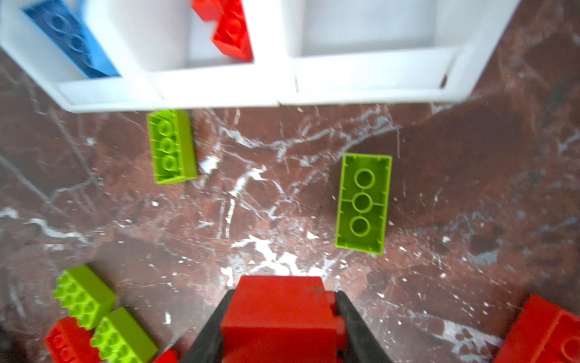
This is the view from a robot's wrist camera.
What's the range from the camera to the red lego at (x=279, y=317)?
72 mm
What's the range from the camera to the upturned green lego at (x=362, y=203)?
148 mm
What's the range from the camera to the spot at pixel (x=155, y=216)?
223 mm
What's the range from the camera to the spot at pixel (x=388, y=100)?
138 mm
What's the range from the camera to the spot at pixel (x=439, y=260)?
150 mm
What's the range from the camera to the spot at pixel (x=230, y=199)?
198 mm
